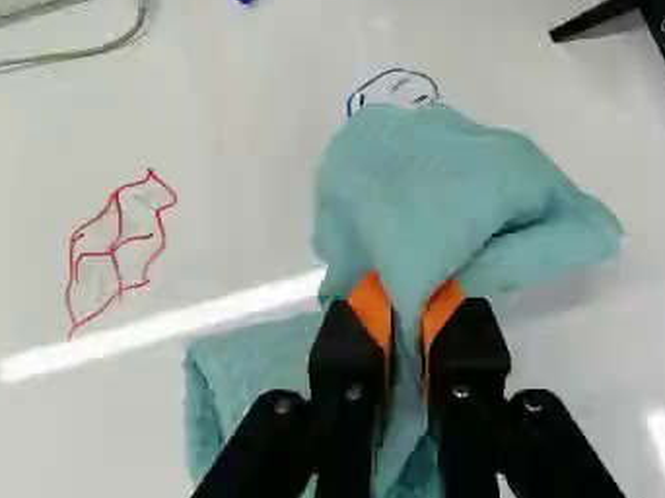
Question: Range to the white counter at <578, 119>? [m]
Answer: 0.329

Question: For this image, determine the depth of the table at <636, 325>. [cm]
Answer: 28.8

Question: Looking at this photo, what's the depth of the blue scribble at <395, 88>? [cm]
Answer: 33.9

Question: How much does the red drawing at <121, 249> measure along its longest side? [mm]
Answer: 100

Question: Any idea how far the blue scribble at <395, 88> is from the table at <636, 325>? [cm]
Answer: 22.5

